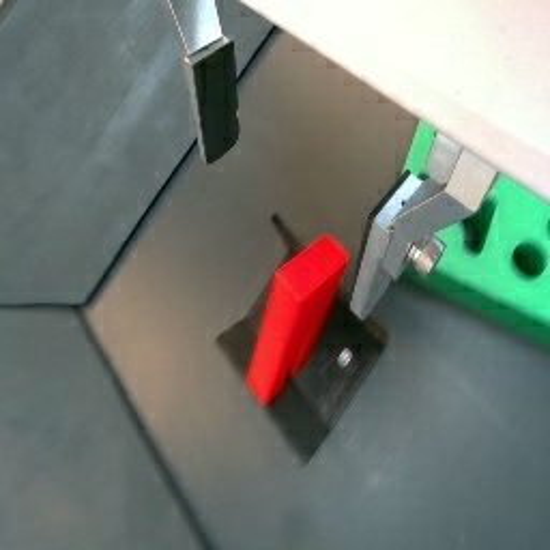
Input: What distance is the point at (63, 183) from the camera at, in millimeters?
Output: around 388 mm
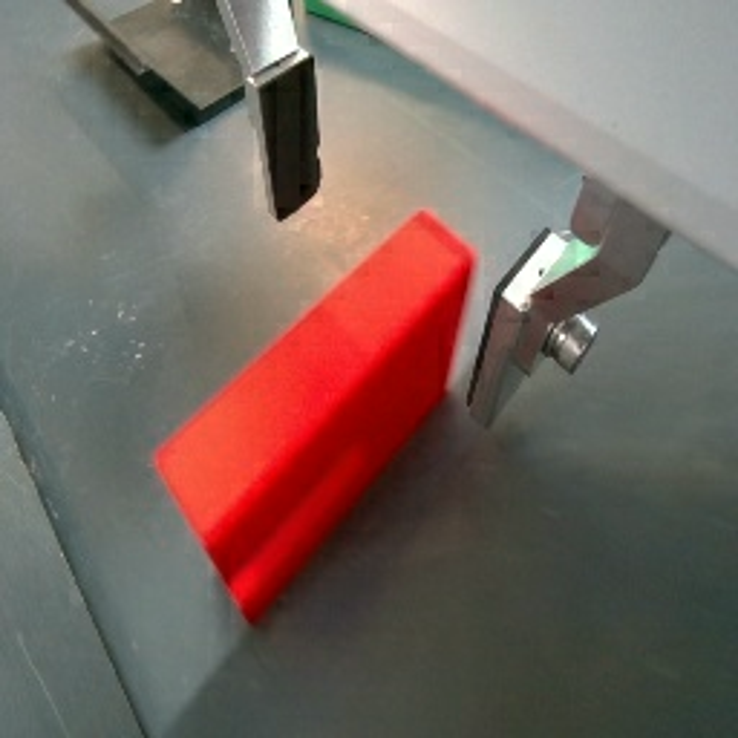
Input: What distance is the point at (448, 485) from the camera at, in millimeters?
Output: around 133 mm
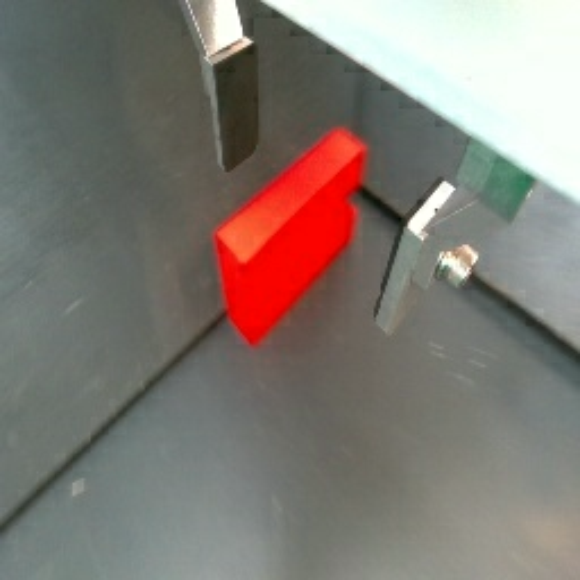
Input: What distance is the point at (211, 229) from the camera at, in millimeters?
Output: around 226 mm
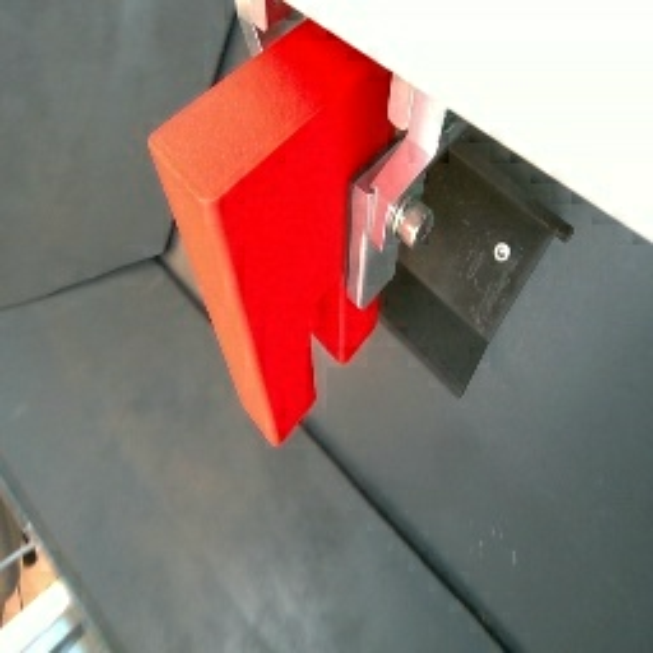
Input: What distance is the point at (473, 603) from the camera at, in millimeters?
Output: around 335 mm
